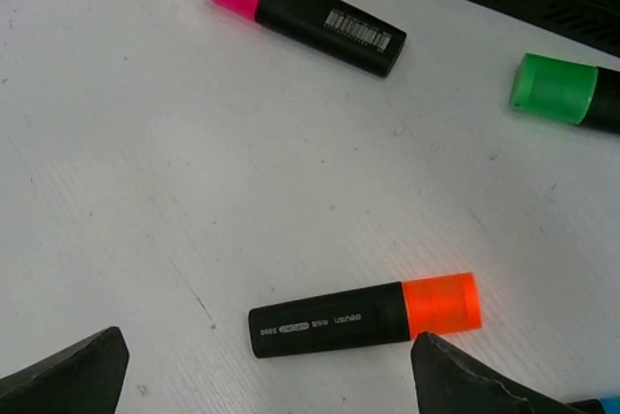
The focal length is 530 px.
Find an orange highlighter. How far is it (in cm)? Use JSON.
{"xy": [389, 312], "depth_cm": 23.5}
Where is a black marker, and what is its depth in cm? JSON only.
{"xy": [567, 91], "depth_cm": 23.2}
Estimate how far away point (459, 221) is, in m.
0.249
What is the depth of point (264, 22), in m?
0.263
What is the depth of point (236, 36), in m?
0.274
